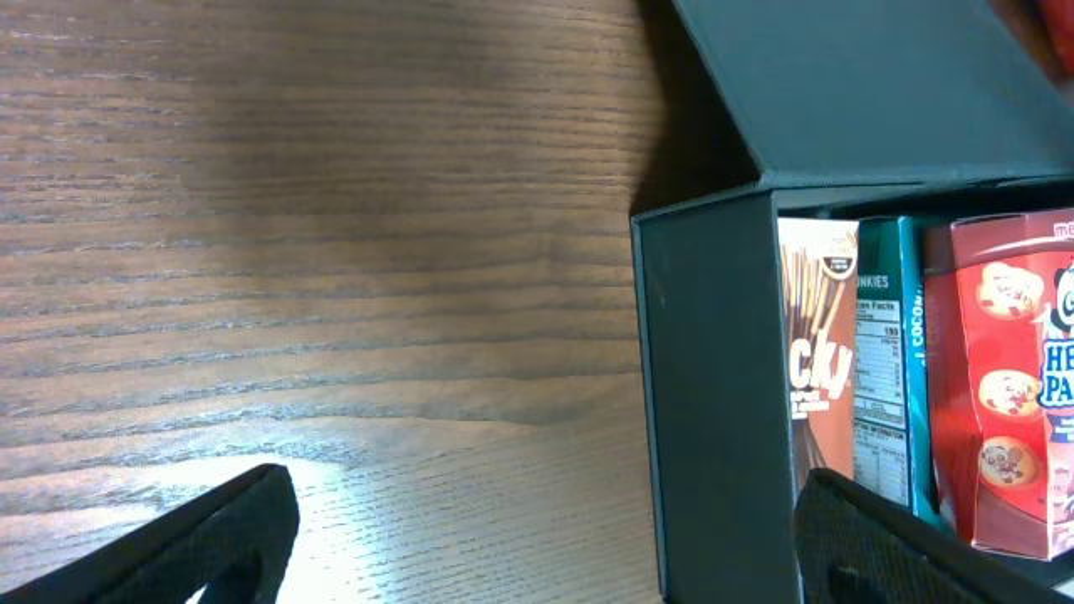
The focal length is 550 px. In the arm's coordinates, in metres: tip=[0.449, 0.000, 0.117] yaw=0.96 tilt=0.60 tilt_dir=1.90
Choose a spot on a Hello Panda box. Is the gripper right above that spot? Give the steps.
Hello Panda box: pixel (997, 257)
Spot straight below the gripper: (417, 392)
Offset right in the image ≈ 0.215 m
Offset up in the image ≈ 0.056 m
Image right, in the arm's axes = (cos(yaw), sin(yaw)) = (cos(0.96), sin(0.96)) = (0.574, 0.819)
Image up, in the arm's axes = (-sin(yaw), cos(yaw)) = (-0.819, 0.574)
Move = offset right × image right + offset up × image up = 0.215 × (0.574, 0.819) + 0.056 × (-0.819, 0.574) = (0.078, 0.208) m
Target = tip + move = (0.449, 0.000) + (0.078, 0.208) = (0.527, 0.208) m
Distance to move = √(0.078² + 0.208²) = 0.222 m
Lined up (within 0.02 m)? 0.222 ≥ 0.02, so no
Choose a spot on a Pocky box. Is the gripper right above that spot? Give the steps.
Pocky box: pixel (818, 242)
Spot straight below the gripper: (417, 392)
Offset right in the image ≈ 0.166 m
Offset up in the image ≈ 0.064 m
Image right, in the arm's axes = (cos(yaw), sin(yaw)) = (cos(0.96), sin(0.96)) = (0.574, 0.819)
Image up, in the arm's axes = (-sin(yaw), cos(yaw)) = (-0.819, 0.574)
Move = offset right × image right + offset up × image up = 0.166 × (0.574, 0.819) + 0.064 × (-0.819, 0.574) = (0.043, 0.173) m
Target = tip + move = (0.449, 0.000) + (0.043, 0.173) = (0.492, 0.173) m
Distance to move = √(0.043² + 0.173²) = 0.178 m
Lined up (within 0.02 m)? 0.178 ≥ 0.02, so no
